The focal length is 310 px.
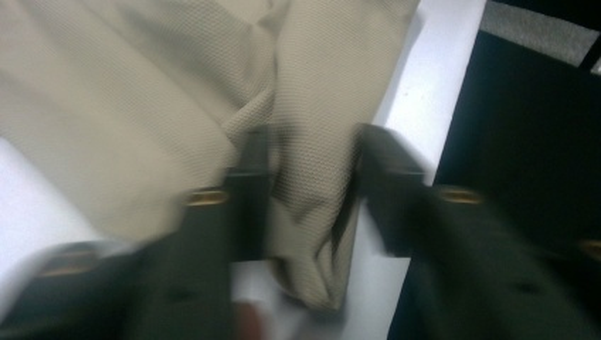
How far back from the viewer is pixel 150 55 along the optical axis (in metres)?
0.122

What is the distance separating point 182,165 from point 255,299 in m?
0.049

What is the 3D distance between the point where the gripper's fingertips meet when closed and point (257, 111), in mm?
26

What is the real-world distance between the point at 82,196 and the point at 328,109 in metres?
0.084

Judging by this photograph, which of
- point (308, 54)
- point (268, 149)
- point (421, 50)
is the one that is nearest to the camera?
point (268, 149)

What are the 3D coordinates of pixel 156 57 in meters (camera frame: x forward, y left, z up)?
(0.122, 0.057, 0.045)

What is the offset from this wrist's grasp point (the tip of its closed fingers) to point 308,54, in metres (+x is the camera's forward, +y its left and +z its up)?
(0.007, 0.002, 0.039)

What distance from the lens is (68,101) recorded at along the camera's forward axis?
0.108m

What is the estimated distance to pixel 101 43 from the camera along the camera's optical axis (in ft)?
0.389

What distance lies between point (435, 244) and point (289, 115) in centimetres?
6.1

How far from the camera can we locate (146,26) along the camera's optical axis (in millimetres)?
121

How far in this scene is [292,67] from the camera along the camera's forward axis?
0.367 feet

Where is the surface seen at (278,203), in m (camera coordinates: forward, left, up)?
(0.096, 0.007, -0.010)

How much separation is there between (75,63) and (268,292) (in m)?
0.110

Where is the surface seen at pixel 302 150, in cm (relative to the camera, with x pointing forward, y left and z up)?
(10.0, -0.1, 0.6)

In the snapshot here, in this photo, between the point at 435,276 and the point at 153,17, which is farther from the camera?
the point at 153,17

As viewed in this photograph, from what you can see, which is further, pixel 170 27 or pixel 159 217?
pixel 170 27

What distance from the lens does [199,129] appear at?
107mm

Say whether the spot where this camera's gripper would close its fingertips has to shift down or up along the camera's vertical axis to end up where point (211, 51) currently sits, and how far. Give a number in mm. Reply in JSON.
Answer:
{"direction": "up", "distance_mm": 40}

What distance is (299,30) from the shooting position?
119 mm

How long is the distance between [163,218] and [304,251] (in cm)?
4.5

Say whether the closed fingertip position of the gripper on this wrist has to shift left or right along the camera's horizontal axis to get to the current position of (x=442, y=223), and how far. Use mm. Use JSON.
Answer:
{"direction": "right", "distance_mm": 26}

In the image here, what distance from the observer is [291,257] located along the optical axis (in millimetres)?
88

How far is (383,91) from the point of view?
12.1cm

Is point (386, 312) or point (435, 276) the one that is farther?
point (386, 312)

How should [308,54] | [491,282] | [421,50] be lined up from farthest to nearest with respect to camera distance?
[421,50]
[308,54]
[491,282]

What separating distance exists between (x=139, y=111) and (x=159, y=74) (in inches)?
0.72
